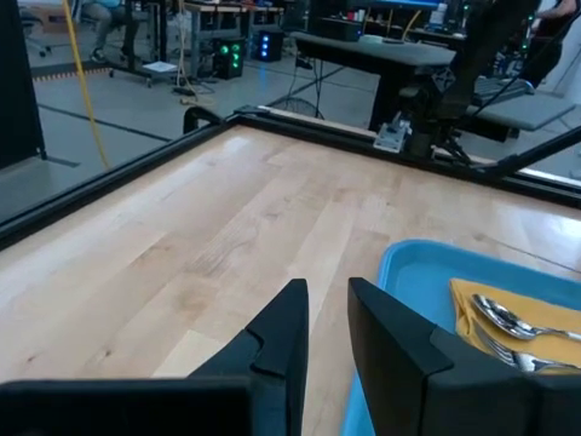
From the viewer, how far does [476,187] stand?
72.5 cm

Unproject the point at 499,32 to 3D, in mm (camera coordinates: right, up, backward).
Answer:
(310, 276, -582)

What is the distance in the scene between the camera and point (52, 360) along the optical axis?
0.943ft

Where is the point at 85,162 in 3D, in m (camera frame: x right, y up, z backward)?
(-1.441, 0.387, -2.732)

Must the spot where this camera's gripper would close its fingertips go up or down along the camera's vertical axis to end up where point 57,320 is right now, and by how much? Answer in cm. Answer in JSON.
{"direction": "down", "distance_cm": 6.4}

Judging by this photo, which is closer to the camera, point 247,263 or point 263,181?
point 247,263

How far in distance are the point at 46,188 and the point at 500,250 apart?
255.5 cm

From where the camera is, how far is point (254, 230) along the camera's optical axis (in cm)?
48.5

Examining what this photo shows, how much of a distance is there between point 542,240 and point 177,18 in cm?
508.9

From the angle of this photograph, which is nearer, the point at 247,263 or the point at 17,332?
the point at 17,332

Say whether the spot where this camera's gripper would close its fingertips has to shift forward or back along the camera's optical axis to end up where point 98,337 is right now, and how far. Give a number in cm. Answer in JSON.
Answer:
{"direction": "forward", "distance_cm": 20.1}

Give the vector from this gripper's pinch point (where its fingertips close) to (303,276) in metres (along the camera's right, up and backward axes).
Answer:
(0.004, -0.042, -0.310)

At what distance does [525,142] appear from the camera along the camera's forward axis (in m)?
1.010

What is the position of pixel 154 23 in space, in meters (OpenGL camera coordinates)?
(-1.677, 2.392, -4.805)

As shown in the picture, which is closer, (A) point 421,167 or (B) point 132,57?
(A) point 421,167

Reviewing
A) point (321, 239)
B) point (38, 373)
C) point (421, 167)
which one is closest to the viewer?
point (38, 373)

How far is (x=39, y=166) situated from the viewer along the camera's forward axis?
2.599 m

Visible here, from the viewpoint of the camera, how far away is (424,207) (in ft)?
2.015

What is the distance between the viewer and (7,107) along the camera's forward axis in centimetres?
237.1

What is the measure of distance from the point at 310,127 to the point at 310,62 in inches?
25.46

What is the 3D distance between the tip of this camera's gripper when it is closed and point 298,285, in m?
0.011

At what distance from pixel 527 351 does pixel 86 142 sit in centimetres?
332.8

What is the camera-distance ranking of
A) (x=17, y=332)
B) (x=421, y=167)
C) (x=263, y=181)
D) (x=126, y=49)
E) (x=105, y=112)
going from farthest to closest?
(x=126, y=49), (x=105, y=112), (x=421, y=167), (x=263, y=181), (x=17, y=332)

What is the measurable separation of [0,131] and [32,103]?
0.315 meters

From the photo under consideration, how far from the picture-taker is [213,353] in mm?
316

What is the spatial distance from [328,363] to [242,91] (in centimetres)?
508.5

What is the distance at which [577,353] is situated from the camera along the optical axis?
356 millimetres
